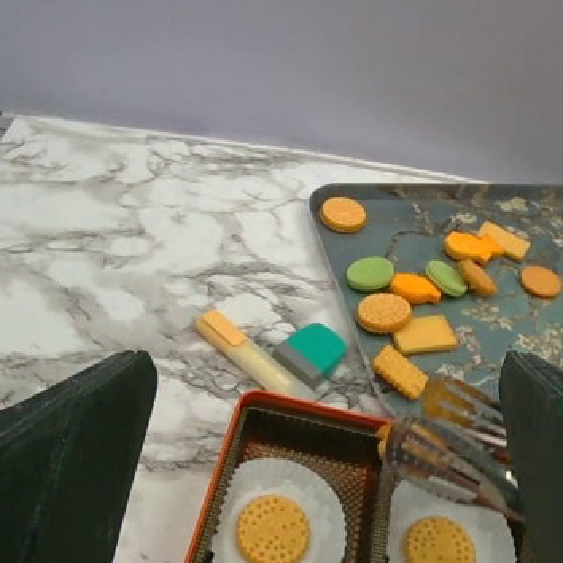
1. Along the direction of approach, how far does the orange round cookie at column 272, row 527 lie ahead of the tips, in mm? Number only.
58
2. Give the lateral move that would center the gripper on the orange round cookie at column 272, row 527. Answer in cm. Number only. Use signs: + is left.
4.5
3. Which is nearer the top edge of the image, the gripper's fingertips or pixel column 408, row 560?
the gripper's fingertips
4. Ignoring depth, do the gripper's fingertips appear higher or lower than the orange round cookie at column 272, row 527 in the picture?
higher
